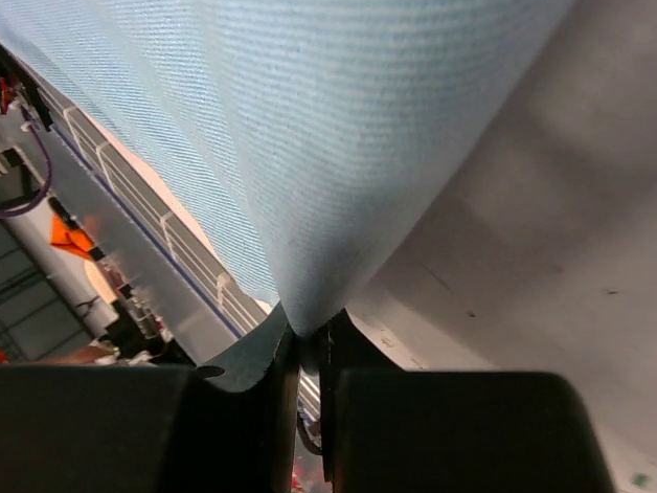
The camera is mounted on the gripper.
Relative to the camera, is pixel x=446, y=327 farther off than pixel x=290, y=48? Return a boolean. True
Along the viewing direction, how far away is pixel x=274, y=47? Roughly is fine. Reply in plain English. In camera coordinates, pixel x=274, y=47 has a depth of 7 cm.
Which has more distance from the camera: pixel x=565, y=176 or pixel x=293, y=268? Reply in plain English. Comparing pixel x=565, y=176 and pixel x=293, y=268, the more distant object is pixel x=293, y=268.
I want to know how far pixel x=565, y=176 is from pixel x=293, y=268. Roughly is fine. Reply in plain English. The actual distance between pixel x=565, y=176 and pixel x=293, y=268 is close to 6 cm.
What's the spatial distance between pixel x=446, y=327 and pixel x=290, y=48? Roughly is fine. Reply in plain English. Pixel x=446, y=327 and pixel x=290, y=48 sit about 10 cm from each other.
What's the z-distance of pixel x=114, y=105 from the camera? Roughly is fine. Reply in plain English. In this image, the depth of pixel x=114, y=105 is roughly 19 cm.
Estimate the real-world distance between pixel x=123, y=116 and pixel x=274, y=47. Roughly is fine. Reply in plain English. The straight-line distance between pixel x=123, y=116 and pixel x=274, y=47 is 15 cm.
